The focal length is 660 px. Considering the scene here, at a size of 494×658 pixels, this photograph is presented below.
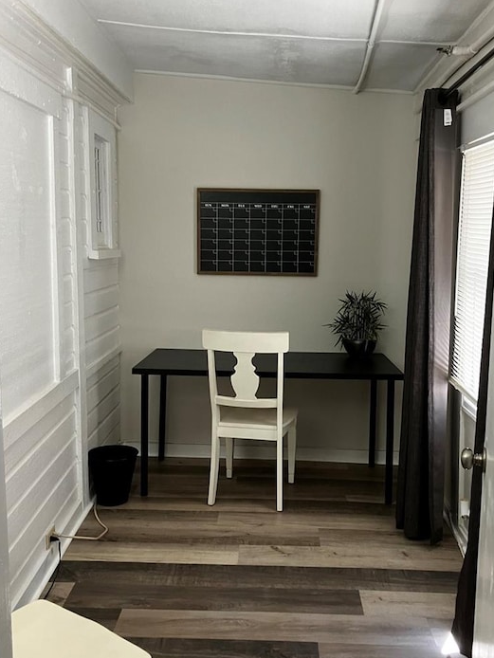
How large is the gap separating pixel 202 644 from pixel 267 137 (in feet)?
9.76

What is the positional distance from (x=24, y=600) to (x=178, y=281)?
7.46ft

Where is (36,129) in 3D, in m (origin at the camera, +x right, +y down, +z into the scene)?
(-0.84, -0.80, 2.67)

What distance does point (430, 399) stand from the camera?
3135 millimetres

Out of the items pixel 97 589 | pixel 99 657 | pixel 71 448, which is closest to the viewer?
pixel 99 657

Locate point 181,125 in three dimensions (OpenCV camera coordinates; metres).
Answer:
(-0.41, -1.29, 4.20)

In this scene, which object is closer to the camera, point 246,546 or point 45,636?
point 45,636

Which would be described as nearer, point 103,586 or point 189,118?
point 103,586

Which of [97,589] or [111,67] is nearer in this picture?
[97,589]

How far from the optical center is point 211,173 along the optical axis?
423 cm

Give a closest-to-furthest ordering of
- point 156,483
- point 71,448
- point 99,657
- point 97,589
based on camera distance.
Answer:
point 99,657 < point 97,589 < point 71,448 < point 156,483

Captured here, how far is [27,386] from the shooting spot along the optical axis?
8.59 ft

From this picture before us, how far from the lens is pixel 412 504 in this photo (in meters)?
3.20

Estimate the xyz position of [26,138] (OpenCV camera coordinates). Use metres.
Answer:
(-0.84, -0.73, 2.55)

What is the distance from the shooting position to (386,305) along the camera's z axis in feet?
14.0

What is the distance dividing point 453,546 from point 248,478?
1.34m

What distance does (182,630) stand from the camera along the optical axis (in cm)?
248

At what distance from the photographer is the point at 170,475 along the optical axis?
13.5 feet

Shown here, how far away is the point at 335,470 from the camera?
423 cm

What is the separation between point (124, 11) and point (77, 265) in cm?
119

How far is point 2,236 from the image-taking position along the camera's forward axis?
2.33m

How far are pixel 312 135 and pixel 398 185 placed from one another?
64 cm

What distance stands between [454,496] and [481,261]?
1236 mm
